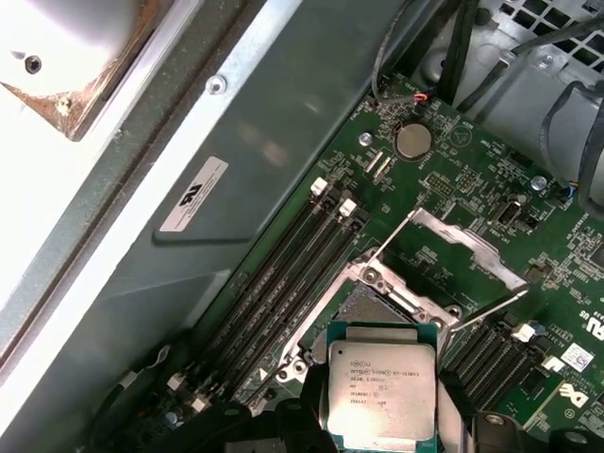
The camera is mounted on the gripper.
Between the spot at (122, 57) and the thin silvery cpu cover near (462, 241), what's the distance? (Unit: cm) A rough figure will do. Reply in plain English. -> distance from the spot at (122, 57) to the thin silvery cpu cover near (462, 241) is roughly 26 cm
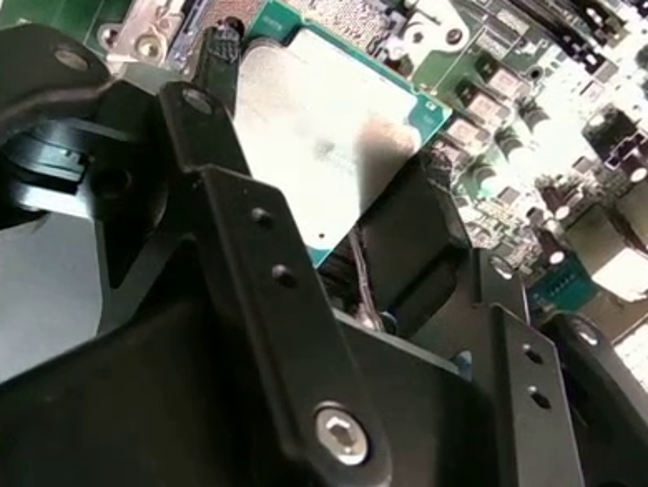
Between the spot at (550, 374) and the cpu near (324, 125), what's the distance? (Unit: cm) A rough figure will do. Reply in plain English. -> distance from the spot at (550, 374) to the cpu near (324, 125) is roughly 8 cm
